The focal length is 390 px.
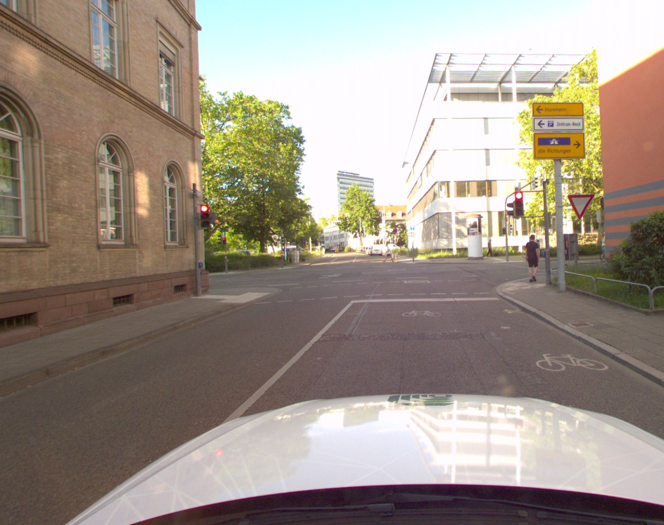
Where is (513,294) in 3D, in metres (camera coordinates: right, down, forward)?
(5.44, 0.95, 10.91)

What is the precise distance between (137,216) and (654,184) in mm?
16692

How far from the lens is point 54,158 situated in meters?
9.54

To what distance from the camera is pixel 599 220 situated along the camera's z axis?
16.3 meters

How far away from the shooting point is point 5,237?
8.71 meters

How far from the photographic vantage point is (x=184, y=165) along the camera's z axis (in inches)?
598

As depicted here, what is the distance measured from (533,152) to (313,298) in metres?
8.05

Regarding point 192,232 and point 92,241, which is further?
point 192,232

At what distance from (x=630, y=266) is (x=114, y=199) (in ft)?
43.8

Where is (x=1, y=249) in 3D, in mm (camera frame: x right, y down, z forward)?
(-5603, -258, 8365)

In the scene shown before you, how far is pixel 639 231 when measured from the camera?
780 cm

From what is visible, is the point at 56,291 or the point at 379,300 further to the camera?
the point at 379,300

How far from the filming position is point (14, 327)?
870cm

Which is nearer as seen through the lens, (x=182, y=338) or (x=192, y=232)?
(x=182, y=338)

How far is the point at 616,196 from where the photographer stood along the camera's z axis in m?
14.0

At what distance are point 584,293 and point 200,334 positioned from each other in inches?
358

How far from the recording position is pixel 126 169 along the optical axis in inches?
475

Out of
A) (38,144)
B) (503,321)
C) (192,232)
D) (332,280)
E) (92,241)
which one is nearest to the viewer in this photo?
(503,321)

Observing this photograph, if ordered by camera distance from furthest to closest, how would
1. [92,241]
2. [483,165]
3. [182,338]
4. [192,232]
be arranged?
[483,165], [192,232], [92,241], [182,338]

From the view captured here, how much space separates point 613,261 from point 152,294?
13.5 m

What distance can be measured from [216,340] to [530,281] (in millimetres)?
11125

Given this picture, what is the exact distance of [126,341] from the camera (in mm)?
8215

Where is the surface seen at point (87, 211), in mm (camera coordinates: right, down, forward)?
(-5406, -1192, 10473)
